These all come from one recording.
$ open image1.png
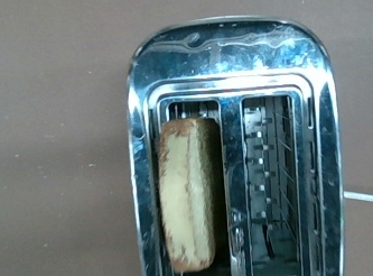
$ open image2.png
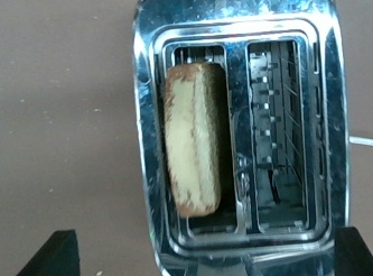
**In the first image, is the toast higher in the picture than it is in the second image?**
no

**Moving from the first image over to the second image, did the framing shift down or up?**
down

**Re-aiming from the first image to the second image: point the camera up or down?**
down

